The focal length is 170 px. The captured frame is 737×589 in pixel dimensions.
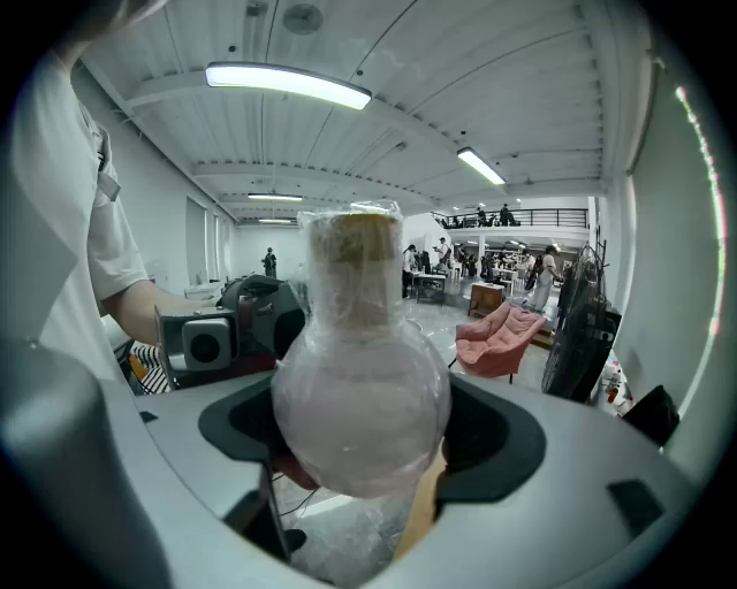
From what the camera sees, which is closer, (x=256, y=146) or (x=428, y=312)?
(x=256, y=146)

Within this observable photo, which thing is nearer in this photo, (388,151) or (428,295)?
(388,151)

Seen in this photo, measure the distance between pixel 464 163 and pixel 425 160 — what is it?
70.1 cm

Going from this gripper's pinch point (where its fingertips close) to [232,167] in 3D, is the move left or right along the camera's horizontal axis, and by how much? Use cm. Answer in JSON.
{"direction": "left", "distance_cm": 242.4}

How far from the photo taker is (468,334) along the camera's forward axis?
1794 millimetres

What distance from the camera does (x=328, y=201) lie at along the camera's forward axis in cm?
507.5

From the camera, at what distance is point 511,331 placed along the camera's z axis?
1.553 meters

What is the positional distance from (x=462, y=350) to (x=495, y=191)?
3847mm

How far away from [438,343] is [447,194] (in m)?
3.839

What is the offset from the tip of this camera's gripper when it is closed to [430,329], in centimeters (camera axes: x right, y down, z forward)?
(123.8, 70.7, 314.8)

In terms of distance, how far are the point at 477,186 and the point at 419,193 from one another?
1501mm

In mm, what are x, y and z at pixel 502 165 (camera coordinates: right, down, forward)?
(2295, -2130, 2122)

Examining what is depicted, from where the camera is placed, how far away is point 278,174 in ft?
8.917

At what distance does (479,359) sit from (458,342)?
1.439ft

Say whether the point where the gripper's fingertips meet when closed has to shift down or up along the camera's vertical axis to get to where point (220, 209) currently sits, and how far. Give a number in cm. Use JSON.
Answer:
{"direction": "up", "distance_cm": 262.0}

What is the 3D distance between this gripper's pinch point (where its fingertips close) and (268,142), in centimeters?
320.0

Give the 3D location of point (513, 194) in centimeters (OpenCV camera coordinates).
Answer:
(318.3, -209.1, 286.0)

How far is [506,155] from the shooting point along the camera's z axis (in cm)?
183.5

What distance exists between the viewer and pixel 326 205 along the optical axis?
202.08 inches

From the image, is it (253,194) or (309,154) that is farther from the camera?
(253,194)

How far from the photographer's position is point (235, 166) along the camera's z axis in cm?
229.9

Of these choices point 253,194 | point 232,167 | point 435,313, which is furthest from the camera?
point 435,313

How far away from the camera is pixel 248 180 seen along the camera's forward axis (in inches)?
121.01

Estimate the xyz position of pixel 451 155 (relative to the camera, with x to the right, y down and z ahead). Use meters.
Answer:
(1.376, -2.188, 2.247)

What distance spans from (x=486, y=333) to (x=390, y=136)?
2.836 meters

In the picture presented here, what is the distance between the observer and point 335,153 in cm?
242.7

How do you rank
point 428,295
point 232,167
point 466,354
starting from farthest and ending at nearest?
point 428,295
point 232,167
point 466,354
